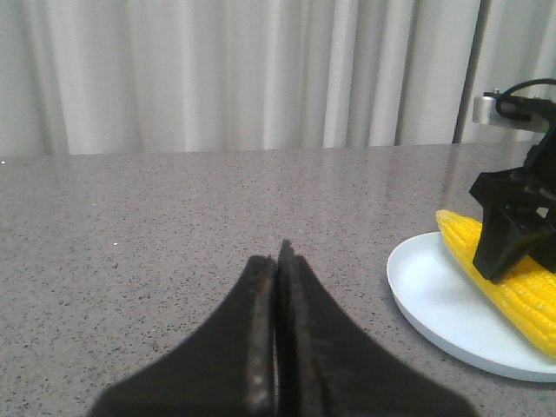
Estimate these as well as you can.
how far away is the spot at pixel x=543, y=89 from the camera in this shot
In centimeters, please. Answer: 77.7 cm.
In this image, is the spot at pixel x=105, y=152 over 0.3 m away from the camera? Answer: Yes.
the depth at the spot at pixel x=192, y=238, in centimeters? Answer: 46.6 cm.
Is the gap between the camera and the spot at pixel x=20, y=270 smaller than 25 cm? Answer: No.
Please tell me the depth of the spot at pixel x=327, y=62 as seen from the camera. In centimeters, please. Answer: 70.9 cm.
